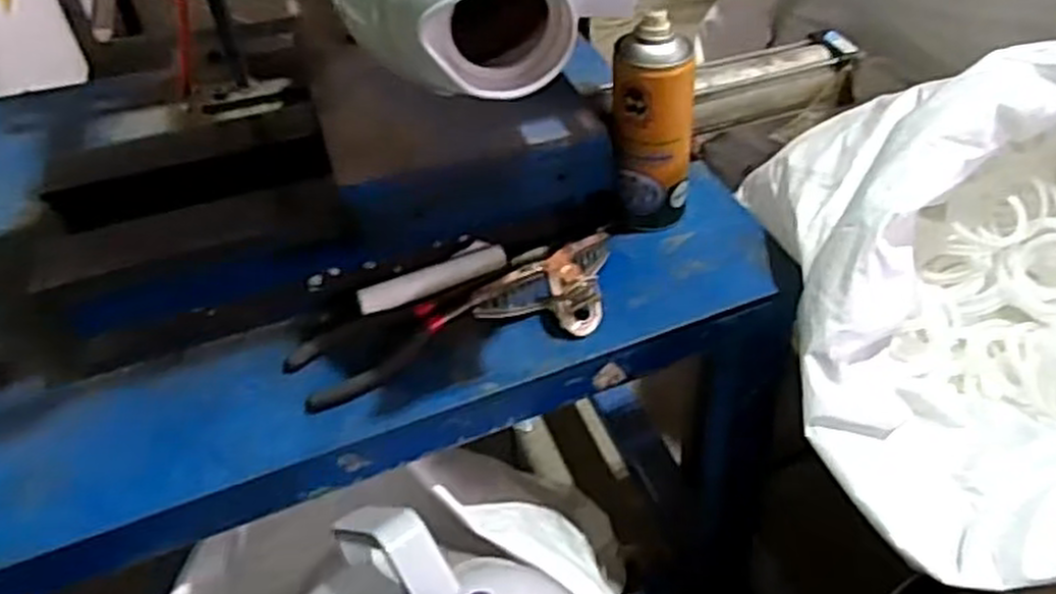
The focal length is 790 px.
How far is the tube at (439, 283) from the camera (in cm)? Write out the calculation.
Opposite edges: (358, 306), (505, 251)
True size ~ 12.2 cm
Size in the image = sqrt((505 - 358)**2 + (306 - 251)**2) = 157 px
Depth = focal length * true size / size in the image = 790 * 12.2 / 157 = 61.4 cm
